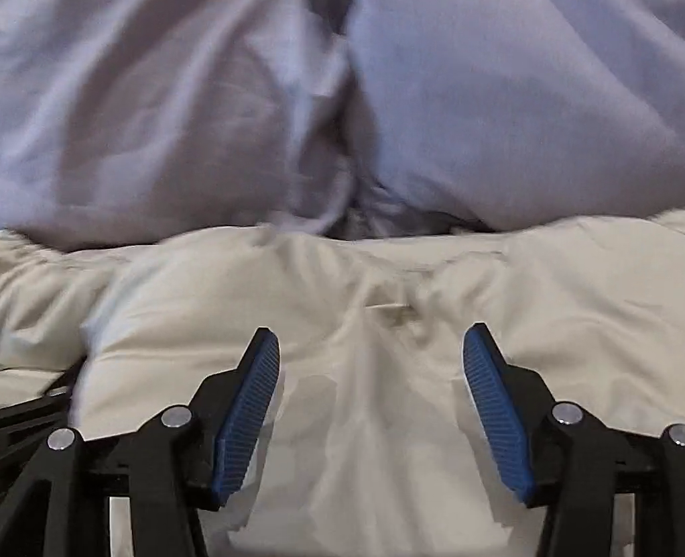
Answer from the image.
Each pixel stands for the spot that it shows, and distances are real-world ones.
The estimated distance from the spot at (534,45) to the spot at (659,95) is 6.5 cm.
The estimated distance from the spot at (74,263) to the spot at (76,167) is 6.6 cm.
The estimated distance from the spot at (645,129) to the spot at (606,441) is 15.4 cm.
